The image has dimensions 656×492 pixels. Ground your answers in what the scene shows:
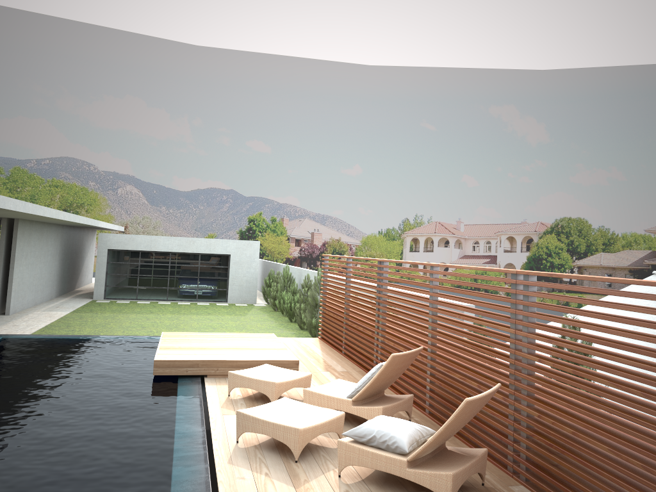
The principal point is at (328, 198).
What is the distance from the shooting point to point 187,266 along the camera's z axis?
24685 mm

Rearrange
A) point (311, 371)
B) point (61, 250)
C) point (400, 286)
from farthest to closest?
point (61, 250) → point (311, 371) → point (400, 286)

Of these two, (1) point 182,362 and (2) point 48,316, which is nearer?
(1) point 182,362

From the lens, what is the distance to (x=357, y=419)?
245 inches

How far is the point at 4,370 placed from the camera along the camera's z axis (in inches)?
303

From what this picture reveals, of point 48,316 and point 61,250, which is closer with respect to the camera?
point 48,316

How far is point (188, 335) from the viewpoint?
32.3 ft

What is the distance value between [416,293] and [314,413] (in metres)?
5.53

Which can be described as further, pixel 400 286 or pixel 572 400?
pixel 400 286

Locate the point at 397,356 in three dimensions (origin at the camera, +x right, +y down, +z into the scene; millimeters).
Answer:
(706, 1605, 5751)

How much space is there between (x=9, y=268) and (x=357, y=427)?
53.6ft

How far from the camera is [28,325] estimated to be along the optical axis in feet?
50.8

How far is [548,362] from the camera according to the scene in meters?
4.40

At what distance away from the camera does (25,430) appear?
535cm

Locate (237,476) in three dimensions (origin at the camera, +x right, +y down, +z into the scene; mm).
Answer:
(-722, 2218, 4510)

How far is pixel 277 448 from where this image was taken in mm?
5188

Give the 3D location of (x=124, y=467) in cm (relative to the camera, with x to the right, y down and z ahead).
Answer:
(-166, 219, 461)

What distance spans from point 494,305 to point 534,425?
3.69 feet

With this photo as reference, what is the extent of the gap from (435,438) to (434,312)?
8.33 ft

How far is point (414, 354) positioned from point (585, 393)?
220 centimetres

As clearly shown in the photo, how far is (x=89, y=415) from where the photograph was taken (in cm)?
592

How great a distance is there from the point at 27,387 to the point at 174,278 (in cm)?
1792

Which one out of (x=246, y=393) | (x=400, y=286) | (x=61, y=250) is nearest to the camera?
(x=246, y=393)
